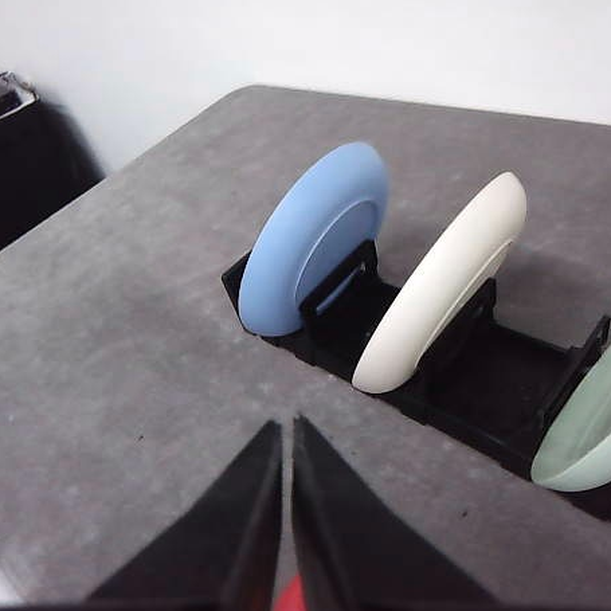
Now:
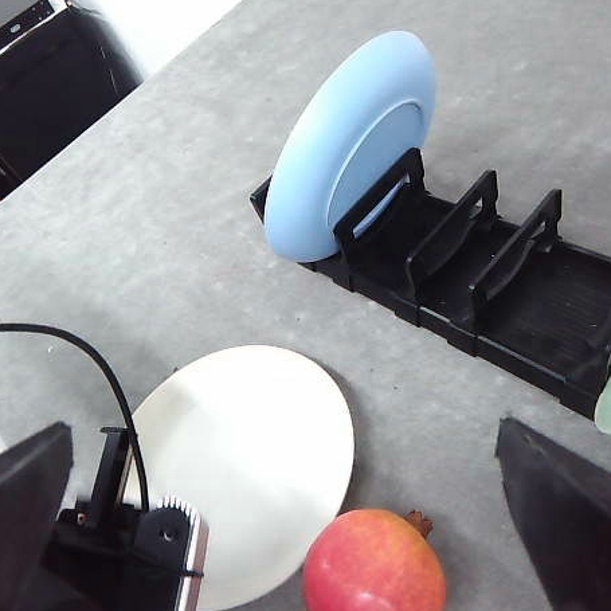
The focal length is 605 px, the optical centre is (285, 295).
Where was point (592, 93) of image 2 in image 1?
hidden
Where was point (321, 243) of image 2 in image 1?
[288, 319]
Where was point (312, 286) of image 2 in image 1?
[275, 360]
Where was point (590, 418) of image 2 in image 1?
[526, 478]
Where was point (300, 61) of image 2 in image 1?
[263, 162]
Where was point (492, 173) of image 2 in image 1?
hidden
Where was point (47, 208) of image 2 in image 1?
[13, 283]
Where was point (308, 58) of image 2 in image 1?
[270, 160]
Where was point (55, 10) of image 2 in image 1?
[23, 102]
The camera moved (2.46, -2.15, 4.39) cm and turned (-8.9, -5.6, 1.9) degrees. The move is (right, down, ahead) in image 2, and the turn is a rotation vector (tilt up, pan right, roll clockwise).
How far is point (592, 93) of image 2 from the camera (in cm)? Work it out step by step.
Same point in image 1: hidden, so can't triangulate
Estimated depth ≈ 58.7 cm
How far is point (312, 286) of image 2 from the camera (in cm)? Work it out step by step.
Same point in image 1: (275, 360)
Lens distortion: small
With the camera's turn undone = (275, 360) rotated by (8.9, 5.6, -1.9) degrees = (335, 265)
Shift in x = 335 - 312 = 23 px
Pixels from centre = 335 - 285 = 50 px
Depth = (focal length * move right - pixels from centre * move ahead) / shift = (605 * 2.46 - 50 * 4.39) / 23 = (1488.3 - 219.5) / 23 = 1268.8 / 23 = 55.2 cm
